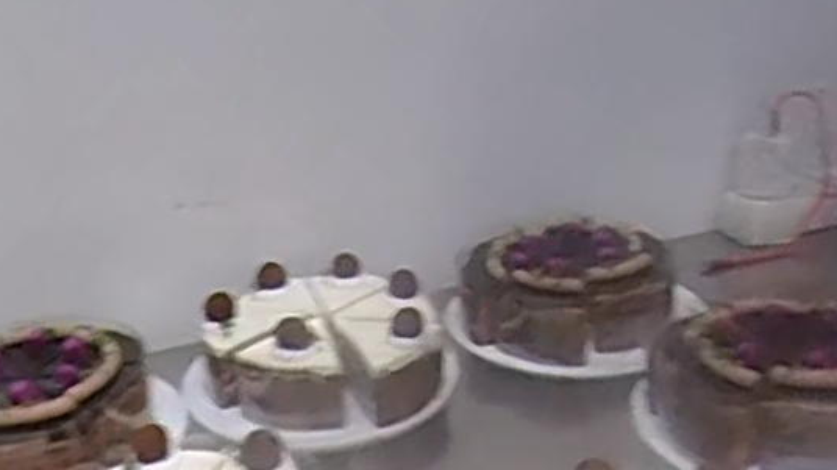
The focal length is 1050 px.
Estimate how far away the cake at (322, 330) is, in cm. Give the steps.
Edges: (202, 339), (444, 339)
Physical span ≈ 18.8 cm
Apparent span = 444 − 202 = 242 px
Depth = focal length × physical span / apparent span = 1050 × 18.8 / 242 = 81.6 cm
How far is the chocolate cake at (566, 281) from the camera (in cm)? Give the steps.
Edges: (460, 289), (673, 289)
Physical span ≈ 17.9 cm
Apparent span = 673 − 460 = 213 px
Depth = focal length × physical span / apparent span = 1050 × 17.9 / 213 = 88.2 cm
